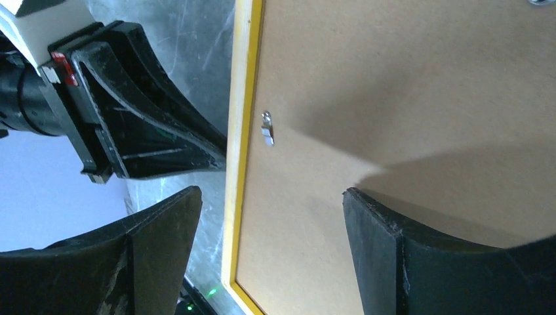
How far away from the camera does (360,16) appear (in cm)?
12.3

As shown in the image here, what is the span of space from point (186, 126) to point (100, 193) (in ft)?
1.547

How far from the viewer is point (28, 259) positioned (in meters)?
0.049

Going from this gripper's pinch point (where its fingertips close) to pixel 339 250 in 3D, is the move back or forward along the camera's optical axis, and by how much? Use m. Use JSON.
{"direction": "forward", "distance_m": 0.030}

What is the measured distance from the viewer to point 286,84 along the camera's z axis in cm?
16.7

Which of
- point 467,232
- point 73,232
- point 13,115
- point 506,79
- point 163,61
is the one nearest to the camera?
point 506,79

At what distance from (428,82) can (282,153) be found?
98 mm

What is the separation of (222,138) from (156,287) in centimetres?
14.5

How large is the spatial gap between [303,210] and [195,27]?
0.552ft

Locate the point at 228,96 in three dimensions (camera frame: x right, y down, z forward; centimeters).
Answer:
(-4.4, -4.7, 22.7)

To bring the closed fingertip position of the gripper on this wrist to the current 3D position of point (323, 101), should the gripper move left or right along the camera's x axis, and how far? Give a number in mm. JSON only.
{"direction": "right", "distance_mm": 27}

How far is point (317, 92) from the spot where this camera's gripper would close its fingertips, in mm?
58

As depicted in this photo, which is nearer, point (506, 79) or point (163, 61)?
point (506, 79)

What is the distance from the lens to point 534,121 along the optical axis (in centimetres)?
9.3

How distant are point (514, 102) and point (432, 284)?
0.073 m

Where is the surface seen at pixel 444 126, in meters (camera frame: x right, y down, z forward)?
(0.064, -0.012, 0.113)

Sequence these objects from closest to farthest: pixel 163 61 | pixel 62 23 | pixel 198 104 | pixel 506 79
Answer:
pixel 506 79, pixel 62 23, pixel 198 104, pixel 163 61

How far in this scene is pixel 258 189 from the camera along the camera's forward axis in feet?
0.718

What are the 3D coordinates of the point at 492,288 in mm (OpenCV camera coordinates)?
(35, 22, 48)

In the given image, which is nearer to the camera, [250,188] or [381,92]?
[381,92]

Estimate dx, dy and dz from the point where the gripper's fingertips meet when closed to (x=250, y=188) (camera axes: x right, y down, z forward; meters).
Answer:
(-0.021, 0.007, 0.077)

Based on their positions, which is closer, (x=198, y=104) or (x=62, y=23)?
(x=62, y=23)

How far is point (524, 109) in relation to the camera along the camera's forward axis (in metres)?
0.093

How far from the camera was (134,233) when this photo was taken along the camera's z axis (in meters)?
0.083

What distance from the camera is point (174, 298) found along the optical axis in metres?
0.112

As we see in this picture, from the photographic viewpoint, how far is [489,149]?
0.105 m

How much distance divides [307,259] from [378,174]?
3.79 inches
